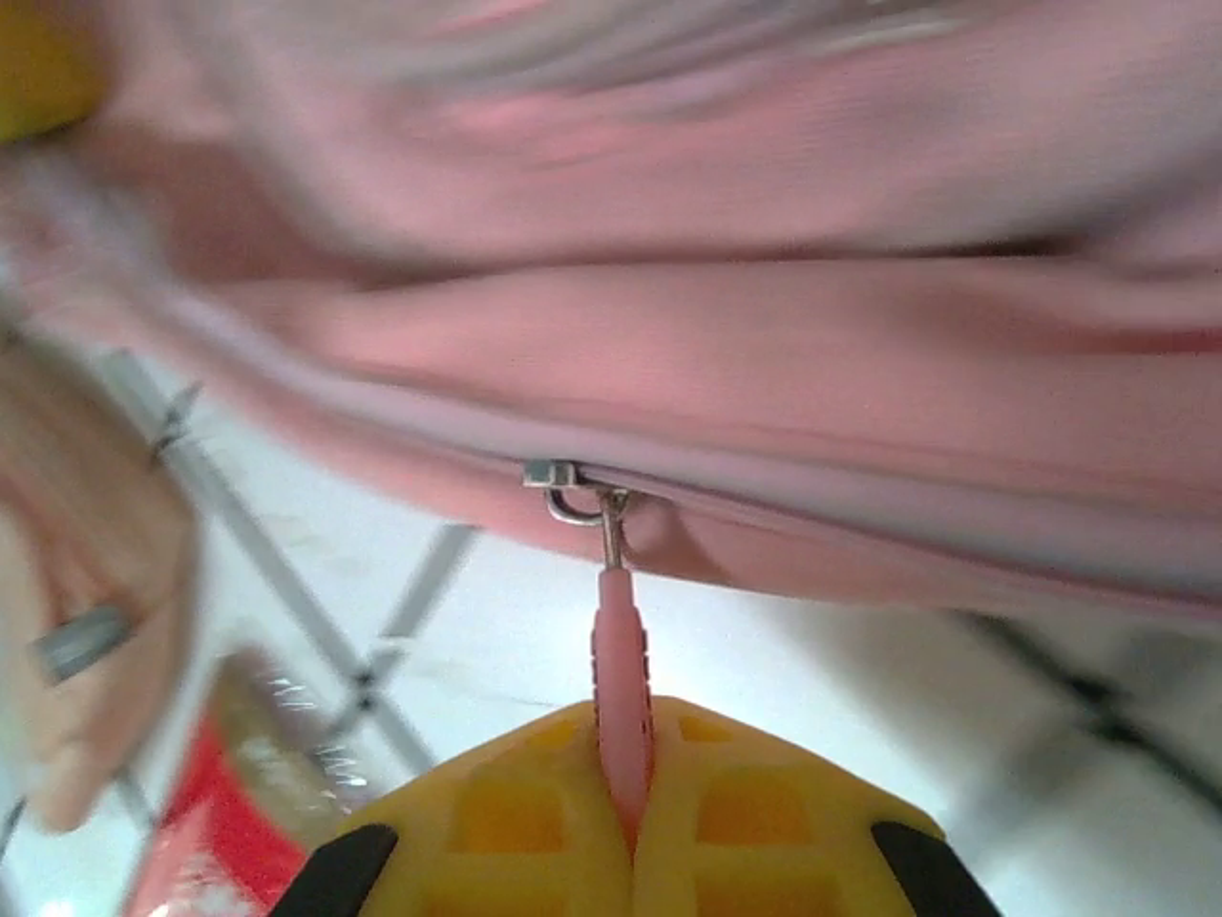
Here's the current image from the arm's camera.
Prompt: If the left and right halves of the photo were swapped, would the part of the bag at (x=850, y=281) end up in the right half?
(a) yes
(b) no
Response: b

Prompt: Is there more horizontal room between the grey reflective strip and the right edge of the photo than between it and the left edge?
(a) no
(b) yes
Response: b

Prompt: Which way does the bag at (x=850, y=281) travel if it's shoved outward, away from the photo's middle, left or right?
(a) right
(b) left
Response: a

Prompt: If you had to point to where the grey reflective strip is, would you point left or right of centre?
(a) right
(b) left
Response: b

